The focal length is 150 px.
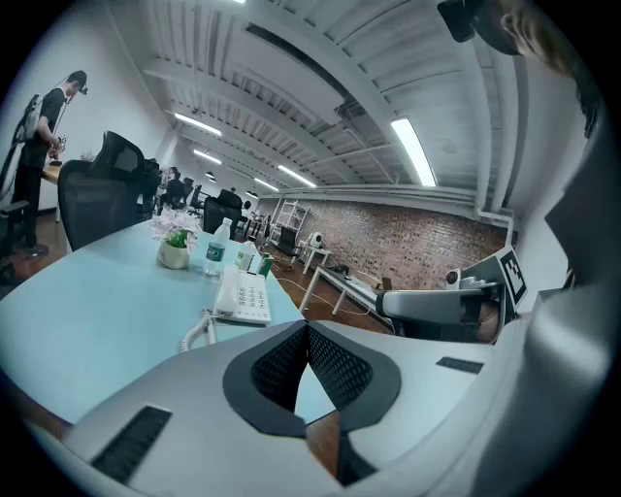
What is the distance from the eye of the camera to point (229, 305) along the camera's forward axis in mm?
330

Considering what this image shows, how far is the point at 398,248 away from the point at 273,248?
3.662m

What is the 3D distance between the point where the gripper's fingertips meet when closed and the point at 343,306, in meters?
2.818

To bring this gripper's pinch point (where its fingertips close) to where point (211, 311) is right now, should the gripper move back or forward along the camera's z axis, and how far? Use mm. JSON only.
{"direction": "forward", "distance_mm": 223}

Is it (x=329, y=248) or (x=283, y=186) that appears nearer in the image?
(x=329, y=248)

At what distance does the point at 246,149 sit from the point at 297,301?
15.055ft

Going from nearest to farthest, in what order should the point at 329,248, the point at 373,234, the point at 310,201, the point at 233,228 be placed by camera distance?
the point at 233,228
the point at 373,234
the point at 329,248
the point at 310,201

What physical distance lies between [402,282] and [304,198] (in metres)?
4.238

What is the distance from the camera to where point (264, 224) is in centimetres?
479.3

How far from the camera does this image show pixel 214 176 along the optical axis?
422.5 cm

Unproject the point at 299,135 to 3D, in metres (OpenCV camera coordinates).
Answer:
(-0.210, -2.157, 2.418)

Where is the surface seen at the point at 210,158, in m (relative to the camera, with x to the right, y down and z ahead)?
(-3.372, -2.987, 3.926)

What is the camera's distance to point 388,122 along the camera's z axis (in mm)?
1329

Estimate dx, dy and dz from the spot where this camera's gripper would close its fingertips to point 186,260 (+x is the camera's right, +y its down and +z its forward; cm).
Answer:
(-46.2, -0.4, 33.5)

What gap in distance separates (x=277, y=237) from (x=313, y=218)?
142.0cm

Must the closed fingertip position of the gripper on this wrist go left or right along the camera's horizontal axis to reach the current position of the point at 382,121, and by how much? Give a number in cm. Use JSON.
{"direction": "right", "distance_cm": 87.6}

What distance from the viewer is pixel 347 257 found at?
348.7cm

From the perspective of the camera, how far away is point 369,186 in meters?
2.975

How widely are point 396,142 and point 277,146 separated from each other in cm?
298.1

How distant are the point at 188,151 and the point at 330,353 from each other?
6.199m

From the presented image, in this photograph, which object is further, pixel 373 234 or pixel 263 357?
pixel 373 234

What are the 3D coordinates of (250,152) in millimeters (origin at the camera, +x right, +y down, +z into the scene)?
(-1895, -3016, 4019)

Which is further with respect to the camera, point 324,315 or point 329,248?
point 329,248

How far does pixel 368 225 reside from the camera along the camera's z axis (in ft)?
10.855

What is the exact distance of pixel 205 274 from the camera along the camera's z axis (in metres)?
0.492

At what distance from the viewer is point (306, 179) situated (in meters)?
3.799

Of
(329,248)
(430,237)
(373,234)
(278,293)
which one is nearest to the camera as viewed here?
(278,293)
